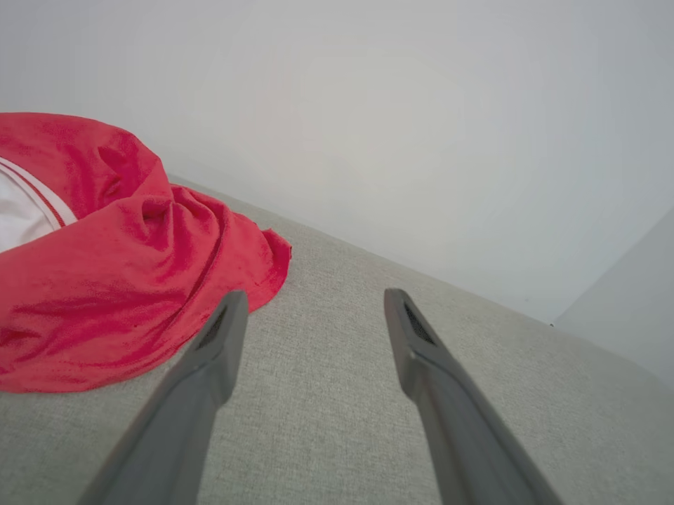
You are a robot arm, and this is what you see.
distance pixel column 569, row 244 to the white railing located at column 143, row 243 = Not in frame
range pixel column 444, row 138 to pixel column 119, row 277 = 0.50 meters
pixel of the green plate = No green plate visible
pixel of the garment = column 84, row 280
